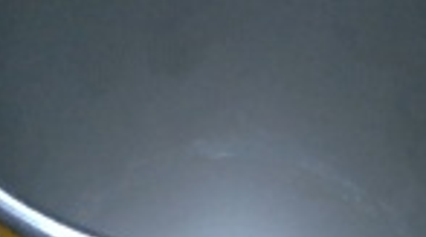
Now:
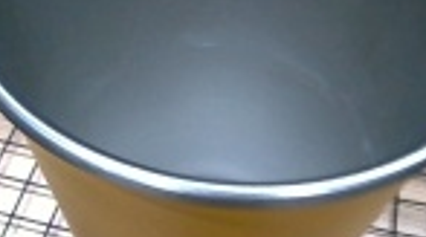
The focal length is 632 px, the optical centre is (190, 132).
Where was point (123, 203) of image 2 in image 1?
moved
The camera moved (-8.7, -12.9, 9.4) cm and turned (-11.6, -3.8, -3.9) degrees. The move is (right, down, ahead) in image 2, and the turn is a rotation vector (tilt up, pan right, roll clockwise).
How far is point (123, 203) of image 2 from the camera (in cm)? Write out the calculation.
In image 1: it moved, so can't triangulate
Depth ≈ 8.5 cm
